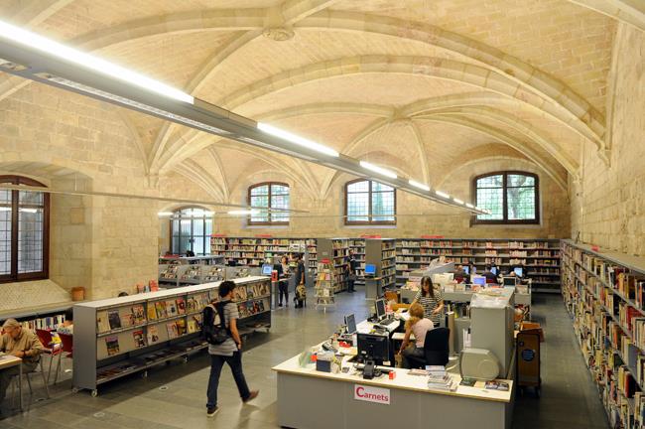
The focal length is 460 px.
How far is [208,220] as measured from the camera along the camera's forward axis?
25484mm

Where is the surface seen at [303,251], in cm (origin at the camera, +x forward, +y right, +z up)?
(1966, -82, -158)

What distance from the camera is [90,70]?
9.85 feet

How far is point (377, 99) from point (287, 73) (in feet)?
11.7

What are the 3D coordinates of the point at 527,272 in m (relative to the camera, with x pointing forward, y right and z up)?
(17.11, 7.59, -2.15)

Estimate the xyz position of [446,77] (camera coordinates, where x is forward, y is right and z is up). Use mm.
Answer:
(9102, 2435, 2689)

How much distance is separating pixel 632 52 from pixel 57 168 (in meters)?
10.8

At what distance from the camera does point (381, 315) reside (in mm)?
8242

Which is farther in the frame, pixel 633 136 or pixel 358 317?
pixel 358 317

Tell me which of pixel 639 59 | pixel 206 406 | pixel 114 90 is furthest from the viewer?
pixel 206 406

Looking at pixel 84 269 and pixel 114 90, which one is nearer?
pixel 114 90

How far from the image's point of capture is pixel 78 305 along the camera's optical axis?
6.75m

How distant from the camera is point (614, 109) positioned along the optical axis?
696 cm

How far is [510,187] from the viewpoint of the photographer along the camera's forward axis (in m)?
18.4

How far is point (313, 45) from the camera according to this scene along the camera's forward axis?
9242 millimetres

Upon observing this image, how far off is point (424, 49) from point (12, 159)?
8320mm

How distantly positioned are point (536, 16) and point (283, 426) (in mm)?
6682

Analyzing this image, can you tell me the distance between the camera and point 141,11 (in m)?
7.60

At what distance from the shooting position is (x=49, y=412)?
19.4 feet

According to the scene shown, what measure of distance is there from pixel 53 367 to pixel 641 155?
9.05 meters

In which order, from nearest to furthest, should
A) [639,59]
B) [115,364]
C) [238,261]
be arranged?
1. [639,59]
2. [115,364]
3. [238,261]

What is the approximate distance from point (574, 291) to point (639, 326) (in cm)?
718
